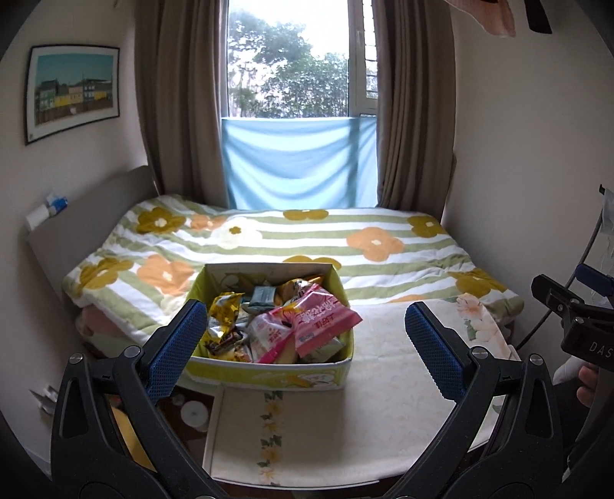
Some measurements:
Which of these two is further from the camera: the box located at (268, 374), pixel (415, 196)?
pixel (415, 196)
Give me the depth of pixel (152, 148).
44.1 inches
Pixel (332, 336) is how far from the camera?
12.9 inches
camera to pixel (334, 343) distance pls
13.4 inches
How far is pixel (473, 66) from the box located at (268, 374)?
59.4 inches
